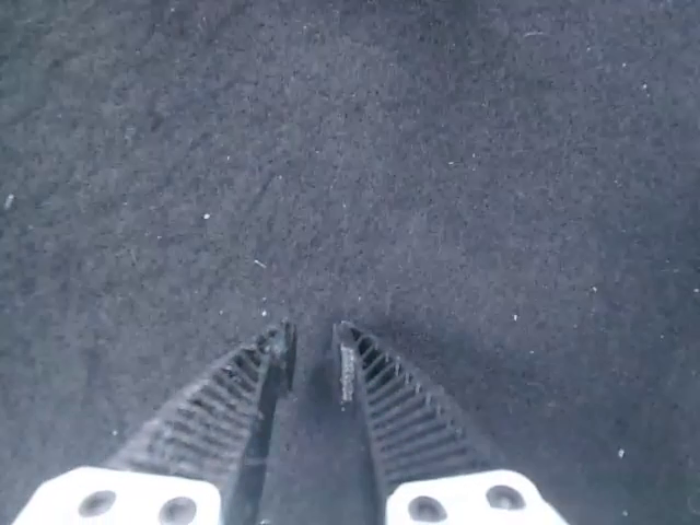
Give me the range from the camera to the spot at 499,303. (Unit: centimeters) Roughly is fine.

15 cm

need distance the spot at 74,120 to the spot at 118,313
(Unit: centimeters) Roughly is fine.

6 cm

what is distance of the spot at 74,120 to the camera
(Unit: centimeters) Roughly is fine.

15 cm

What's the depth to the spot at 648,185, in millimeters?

153 mm

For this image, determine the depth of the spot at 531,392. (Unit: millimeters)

149 mm

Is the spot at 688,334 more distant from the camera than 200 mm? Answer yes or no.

No

